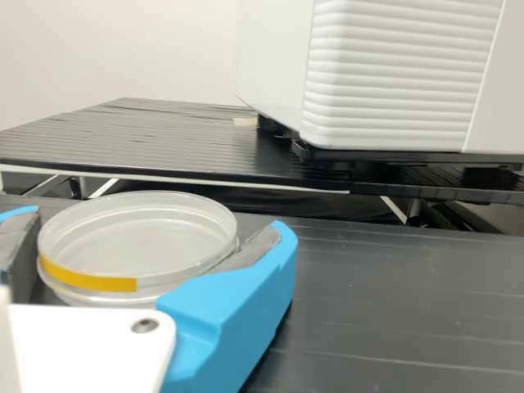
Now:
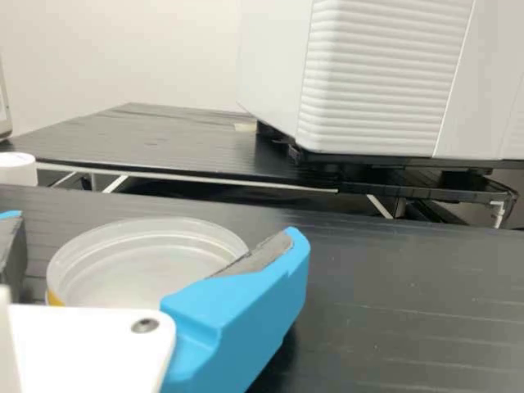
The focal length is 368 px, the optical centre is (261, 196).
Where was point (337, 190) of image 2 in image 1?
[348, 191]
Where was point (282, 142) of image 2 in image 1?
[285, 137]
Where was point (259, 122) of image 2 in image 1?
[260, 115]
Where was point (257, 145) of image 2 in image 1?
[258, 141]
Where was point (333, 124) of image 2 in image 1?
[347, 115]
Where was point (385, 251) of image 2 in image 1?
[417, 272]
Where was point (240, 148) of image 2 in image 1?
[239, 145]
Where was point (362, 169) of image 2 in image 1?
[376, 166]
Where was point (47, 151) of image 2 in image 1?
[21, 151]
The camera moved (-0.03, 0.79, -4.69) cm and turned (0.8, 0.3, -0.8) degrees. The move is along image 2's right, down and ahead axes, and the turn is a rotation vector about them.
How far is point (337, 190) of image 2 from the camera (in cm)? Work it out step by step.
In image 1: (348, 191)
Lens distortion: small
Without the rotation = (348, 191) rotated by (-0.8, -0.3, 0.8) degrees = (346, 197)
Disparity in x = 346 − 337 = 9 px, too small to triangulate
Depth ≈ 40.1 cm
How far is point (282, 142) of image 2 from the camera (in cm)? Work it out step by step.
In image 1: (285, 137)
Lens distortion: small
Without the rotation = (285, 137) rotated by (-0.8, -0.3, 0.8) degrees = (284, 143)
Disparity in x = 284 − 282 = 2 px, too small to triangulate
Depth ≈ 57.1 cm
